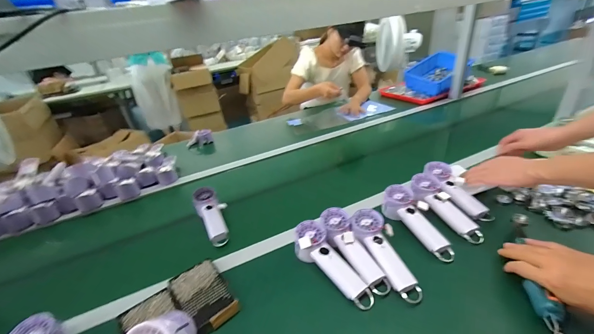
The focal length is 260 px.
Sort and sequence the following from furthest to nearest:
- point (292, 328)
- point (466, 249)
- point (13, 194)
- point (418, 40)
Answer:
point (418, 40) > point (13, 194) > point (466, 249) > point (292, 328)

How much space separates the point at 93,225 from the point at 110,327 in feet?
1.856

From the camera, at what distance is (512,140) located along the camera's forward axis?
0.719 meters

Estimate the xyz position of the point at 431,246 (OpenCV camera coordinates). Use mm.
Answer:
(274, 162, 535)

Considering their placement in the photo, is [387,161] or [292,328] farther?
[387,161]

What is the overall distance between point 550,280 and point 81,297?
1.276 meters

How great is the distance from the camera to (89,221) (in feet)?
2.890

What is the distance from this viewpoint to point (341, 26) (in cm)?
130.1

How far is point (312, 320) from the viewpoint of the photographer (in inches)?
19.17

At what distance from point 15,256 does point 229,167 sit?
678mm

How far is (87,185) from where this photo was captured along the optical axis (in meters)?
0.877

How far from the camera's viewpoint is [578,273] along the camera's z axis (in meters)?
0.377

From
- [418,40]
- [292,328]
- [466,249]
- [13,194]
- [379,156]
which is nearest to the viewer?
[292,328]

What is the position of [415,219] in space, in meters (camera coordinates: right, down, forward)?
(0.260, 0.114, 0.579)

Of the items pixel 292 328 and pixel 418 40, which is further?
pixel 418 40

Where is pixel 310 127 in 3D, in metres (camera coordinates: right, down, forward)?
(0.070, -0.206, 1.391)

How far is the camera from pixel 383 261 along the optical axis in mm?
500

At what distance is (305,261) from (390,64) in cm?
160.6

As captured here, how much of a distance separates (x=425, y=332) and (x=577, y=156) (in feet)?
1.298

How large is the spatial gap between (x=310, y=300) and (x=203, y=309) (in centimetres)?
19.6

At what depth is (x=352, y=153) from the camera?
1.230 metres

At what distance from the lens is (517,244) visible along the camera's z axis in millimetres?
499

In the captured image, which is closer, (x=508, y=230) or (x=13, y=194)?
(x=508, y=230)
